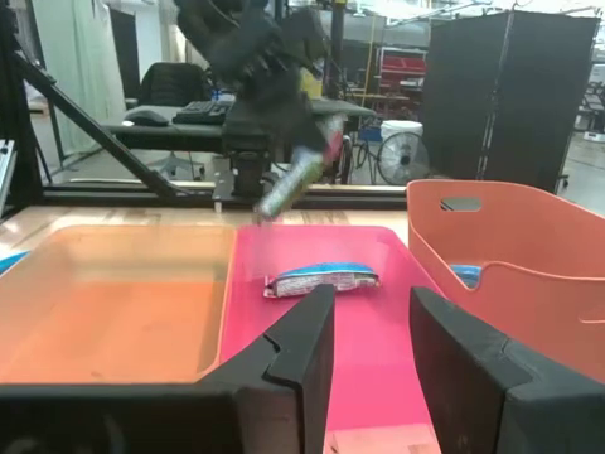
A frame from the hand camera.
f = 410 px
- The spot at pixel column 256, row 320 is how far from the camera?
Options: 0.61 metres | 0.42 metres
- 0.42 metres
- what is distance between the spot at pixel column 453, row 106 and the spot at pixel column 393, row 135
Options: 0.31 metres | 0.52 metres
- 0.52 metres
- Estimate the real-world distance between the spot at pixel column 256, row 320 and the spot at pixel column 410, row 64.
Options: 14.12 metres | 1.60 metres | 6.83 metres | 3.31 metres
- 3.31 metres
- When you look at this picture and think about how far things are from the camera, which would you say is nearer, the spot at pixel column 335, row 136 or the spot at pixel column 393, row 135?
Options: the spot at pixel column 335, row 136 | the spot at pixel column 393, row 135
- the spot at pixel column 335, row 136
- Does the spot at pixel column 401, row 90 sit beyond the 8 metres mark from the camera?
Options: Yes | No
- No
